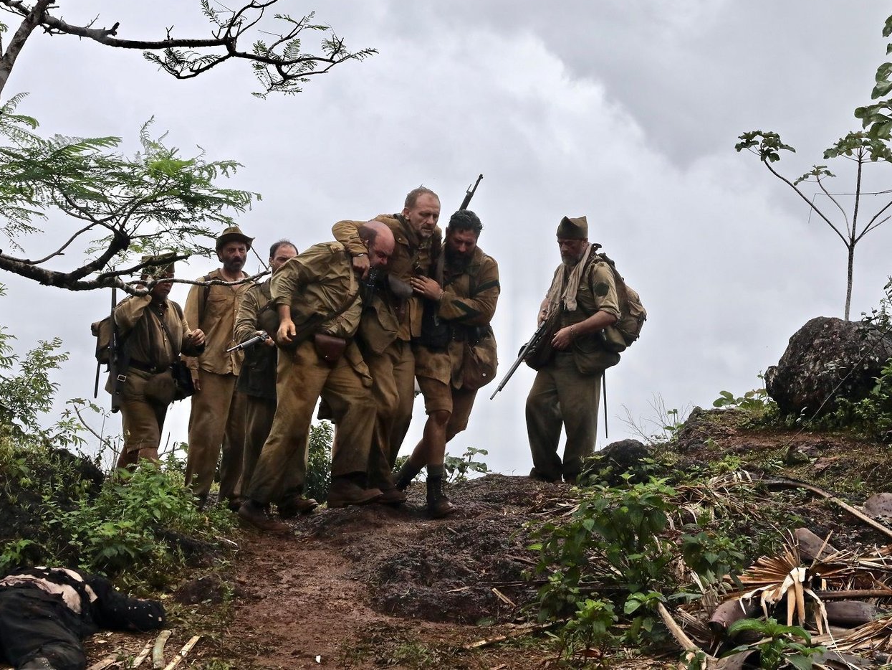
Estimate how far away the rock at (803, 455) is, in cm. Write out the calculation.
Endpoints: (783, 456), (818, 455)
True size ≈ 30.9 cm
Apparent size = √((818 − 783)² + (456 − 455)²) = 35 px
Focal length ≈ 1190 px
Depth = focal length × true size / apparent size = 1190 × 30.9 / 35 = 1050.6 cm
